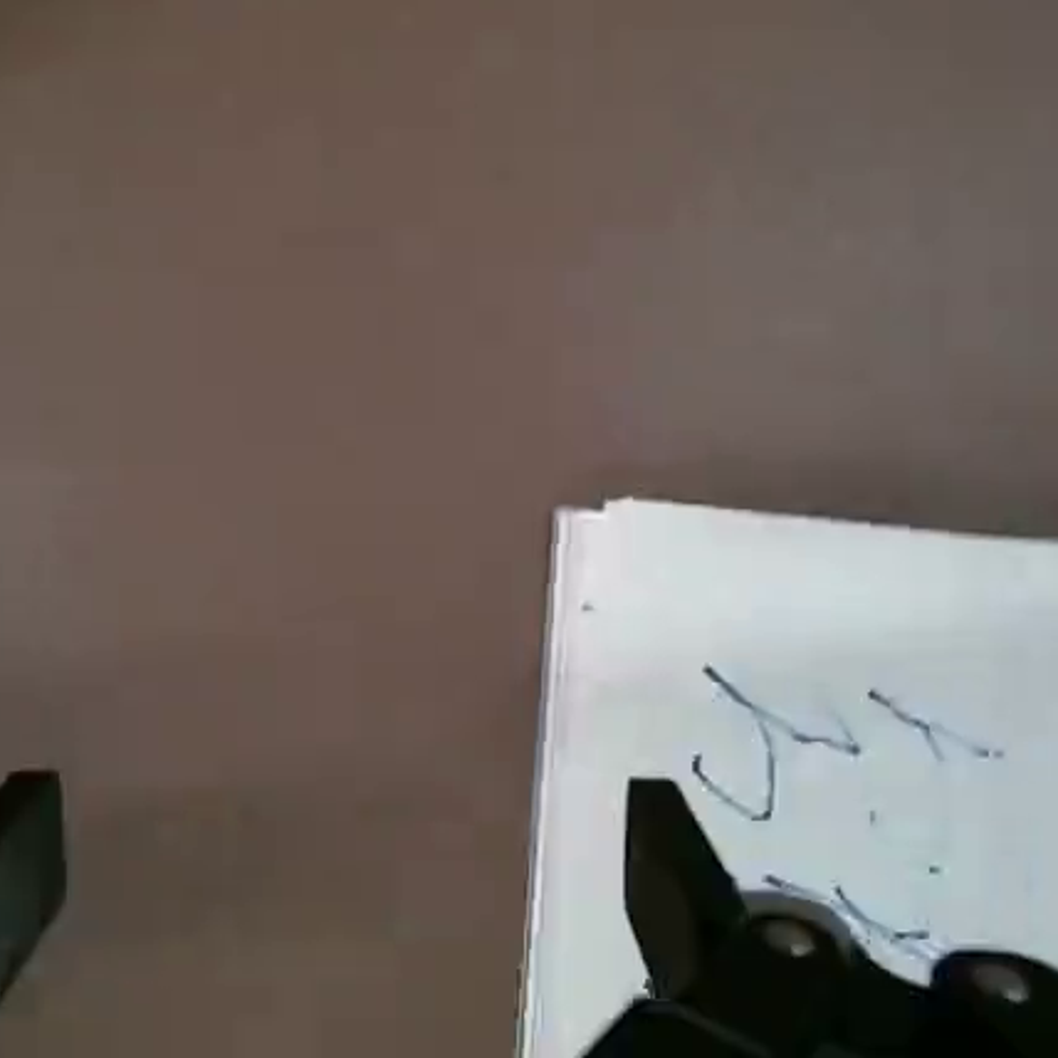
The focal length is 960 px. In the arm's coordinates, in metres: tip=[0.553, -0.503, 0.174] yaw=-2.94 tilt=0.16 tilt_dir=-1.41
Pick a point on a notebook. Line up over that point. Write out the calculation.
Notebook: at (920, 730)
Spot straight below the gripper: (381, 642)
Offset right in the picture ~ 0.181 m
Offset up in the picture ~ -0.028 m
Picture right, in the arm's axes = (cos(yaw), sin(yaw)) = (cos(-2.94), sin(-2.94)) = (-0.980, -0.200)
Picture up, in the arm's axes = (-sin(yaw), cos(yaw)) = (0.200, -0.980)
Move = offset right * picture right + offset up * picture up = 0.181 * (-0.980, -0.200) + (-0.028) * (0.200, -0.980) = (-0.183, -0.009) m
New position = tip + move = (0.553, -0.503) + (-0.183, -0.009) = (0.370, -0.512) m
Length of the move = sqrt((-0.183)**2 + (-0.009)**2) = 0.183 m
Lined up to begin with (within 0.02 m)? 0.183 >= 0.02, so no
